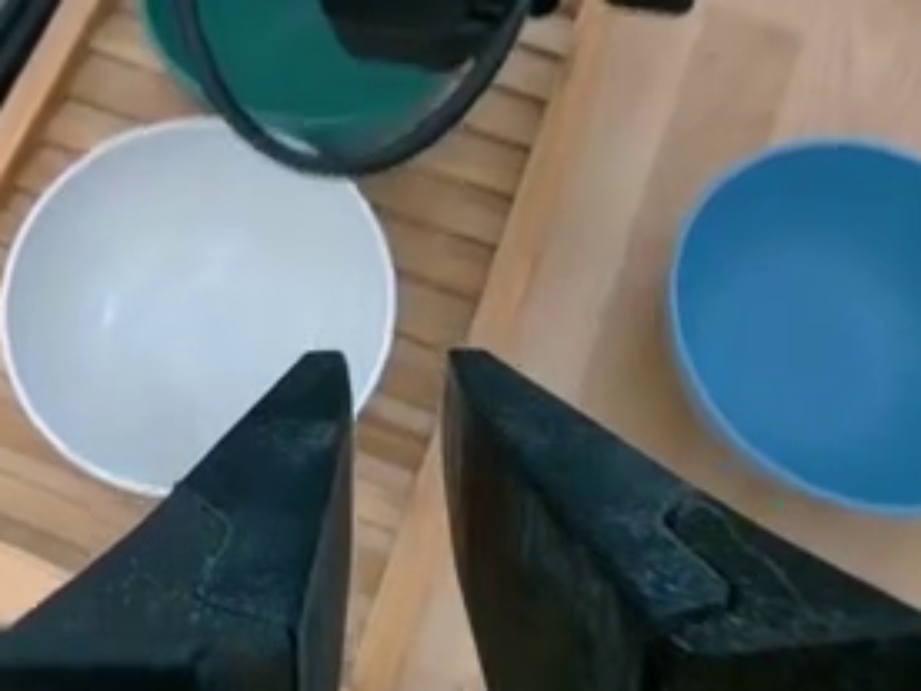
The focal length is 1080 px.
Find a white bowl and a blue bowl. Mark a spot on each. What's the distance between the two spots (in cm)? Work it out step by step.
White bowl: pixel (195, 258), depth: about 46.4 cm
Blue bowl: pixel (862, 315), depth: about 47.0 cm
Offset across the image: about 29.2 cm
Depth offset = 47.0 - 46.4 = 0.6 cm
Total distance = sqrt(offset across the image^2 + depth offset^2) = sqrt(29.2^2 + 0.6^2) = 29.2 cm
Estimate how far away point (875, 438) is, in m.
0.443
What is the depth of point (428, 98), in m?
0.446
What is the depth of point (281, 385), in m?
0.092
